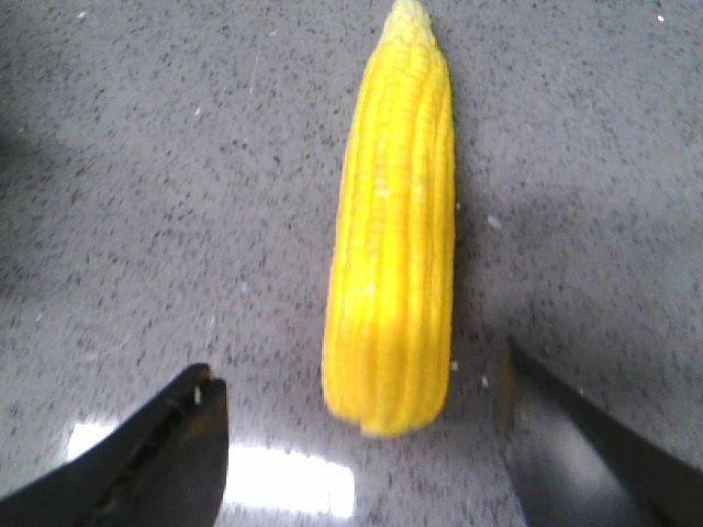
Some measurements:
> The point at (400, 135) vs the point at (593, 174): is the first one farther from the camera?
no
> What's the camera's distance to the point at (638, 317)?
9.4 in
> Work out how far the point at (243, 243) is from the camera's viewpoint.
10.0 in
